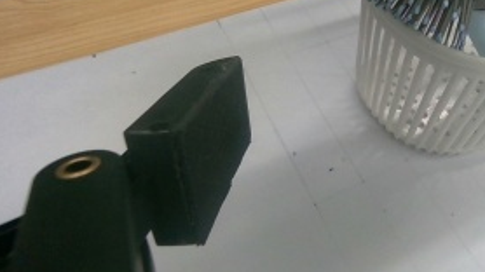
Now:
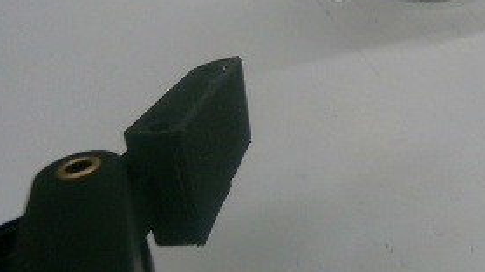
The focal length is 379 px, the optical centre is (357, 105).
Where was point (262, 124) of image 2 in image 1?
out of view
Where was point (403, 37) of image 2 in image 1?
[422, 240]
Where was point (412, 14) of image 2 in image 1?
[434, 185]
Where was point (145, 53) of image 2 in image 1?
out of view
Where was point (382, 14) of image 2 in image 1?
[393, 193]
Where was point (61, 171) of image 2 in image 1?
on the gripper
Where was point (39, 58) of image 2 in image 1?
out of view
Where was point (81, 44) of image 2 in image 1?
out of view
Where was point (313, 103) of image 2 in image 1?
out of view
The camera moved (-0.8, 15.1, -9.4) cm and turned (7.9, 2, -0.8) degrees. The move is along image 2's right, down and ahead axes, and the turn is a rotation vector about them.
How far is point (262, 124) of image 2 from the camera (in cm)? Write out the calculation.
Match in image 1: out of view, so can't triangulate
Depth ≈ 20.8 cm
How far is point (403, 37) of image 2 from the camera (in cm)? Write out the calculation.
Match in image 1: (422, 240)
Lens distortion: small
Corrected for the turn = (422, 240) rotated by (-7.9, -2, 0.8) degrees = (410, 302)
Disparity in y = 302 - 37 = 265 px
Pixels from centre = 302 - 105 = 197 px
Depth = (focal length * move down - pixels from centre * move ahead) / disparity = (379 * 15.1 - 197 * (-9.4)) / 265 = (5722.9 - (-1851.8)) / 265 = 7574.7 / 265 = 28.6 cm
